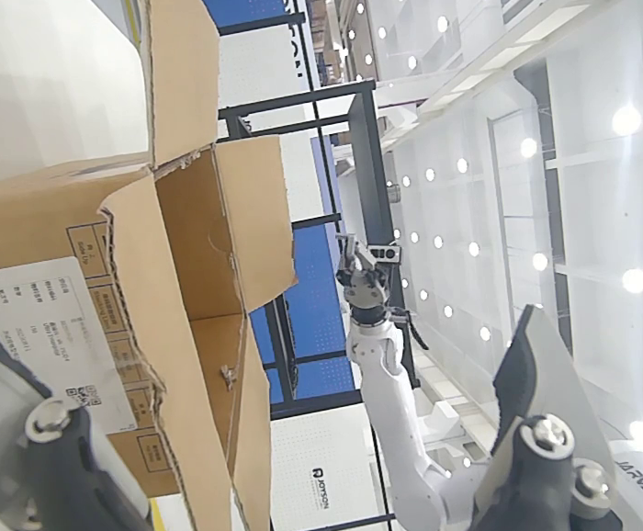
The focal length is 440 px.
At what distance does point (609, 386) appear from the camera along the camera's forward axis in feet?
16.061

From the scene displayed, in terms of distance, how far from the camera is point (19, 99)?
1.321ft

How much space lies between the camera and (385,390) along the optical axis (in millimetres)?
787

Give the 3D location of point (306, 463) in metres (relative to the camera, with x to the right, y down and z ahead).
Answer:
(-0.122, 1.600, 3.460)

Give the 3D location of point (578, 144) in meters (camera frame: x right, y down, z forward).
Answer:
(2.744, -1.291, 4.764)

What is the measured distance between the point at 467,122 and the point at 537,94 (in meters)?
1.127

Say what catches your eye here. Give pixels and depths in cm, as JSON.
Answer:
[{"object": "box", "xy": [50, 256], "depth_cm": 24.3}]

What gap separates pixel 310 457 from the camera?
136.29 inches

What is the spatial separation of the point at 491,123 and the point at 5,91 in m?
6.172

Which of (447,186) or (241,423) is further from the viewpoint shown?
(447,186)

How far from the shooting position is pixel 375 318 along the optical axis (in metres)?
0.763

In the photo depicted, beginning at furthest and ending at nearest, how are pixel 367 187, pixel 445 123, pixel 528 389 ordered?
pixel 445 123 > pixel 367 187 > pixel 528 389

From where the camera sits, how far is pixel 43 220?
237mm

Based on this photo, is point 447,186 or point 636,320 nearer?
point 636,320

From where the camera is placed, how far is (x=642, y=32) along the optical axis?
156.89 inches

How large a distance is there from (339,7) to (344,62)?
832 mm

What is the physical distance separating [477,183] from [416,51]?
2135mm

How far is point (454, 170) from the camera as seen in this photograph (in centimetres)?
657.8
